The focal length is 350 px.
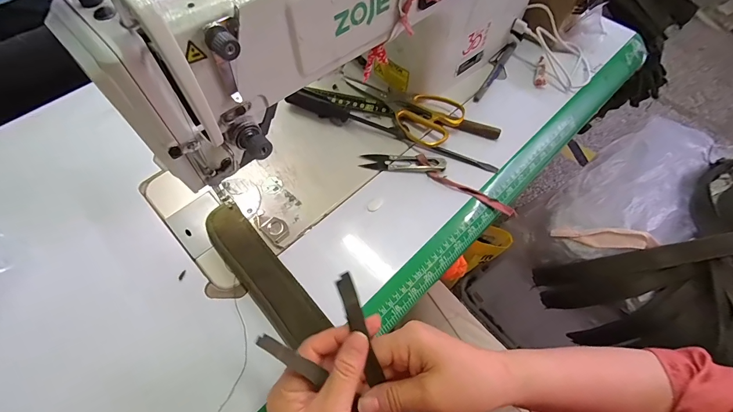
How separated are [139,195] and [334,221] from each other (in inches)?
8.90

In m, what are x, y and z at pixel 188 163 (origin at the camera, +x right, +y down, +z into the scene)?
(-0.145, -0.034, 0.285)

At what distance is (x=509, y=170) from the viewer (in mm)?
423

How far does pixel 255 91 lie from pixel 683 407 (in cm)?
40.5

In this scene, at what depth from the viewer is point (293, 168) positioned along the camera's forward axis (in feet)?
1.378

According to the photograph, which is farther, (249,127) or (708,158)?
(708,158)

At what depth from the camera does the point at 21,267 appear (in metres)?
0.340

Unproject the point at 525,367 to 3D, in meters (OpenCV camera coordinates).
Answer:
(0.119, 0.121, 0.263)

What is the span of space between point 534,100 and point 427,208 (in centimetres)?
25.5

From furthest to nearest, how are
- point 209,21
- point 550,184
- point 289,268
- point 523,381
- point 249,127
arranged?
point 550,184
point 289,268
point 249,127
point 523,381
point 209,21

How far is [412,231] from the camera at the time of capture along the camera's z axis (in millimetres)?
377

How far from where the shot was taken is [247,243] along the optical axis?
36.3 cm

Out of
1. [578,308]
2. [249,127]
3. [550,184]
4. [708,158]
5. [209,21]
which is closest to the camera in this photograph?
[209,21]

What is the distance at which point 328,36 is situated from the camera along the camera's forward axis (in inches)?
10.97

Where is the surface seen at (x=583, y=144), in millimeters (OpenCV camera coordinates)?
(874, -249, 1409)

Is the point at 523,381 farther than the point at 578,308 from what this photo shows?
No

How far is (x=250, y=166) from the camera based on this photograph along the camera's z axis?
0.419 meters

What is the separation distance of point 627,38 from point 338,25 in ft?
1.733

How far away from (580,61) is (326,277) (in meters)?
0.488

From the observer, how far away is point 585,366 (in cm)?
27.7

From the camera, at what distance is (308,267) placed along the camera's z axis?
0.355m

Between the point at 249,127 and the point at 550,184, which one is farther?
the point at 550,184

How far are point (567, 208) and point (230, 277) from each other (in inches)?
25.02
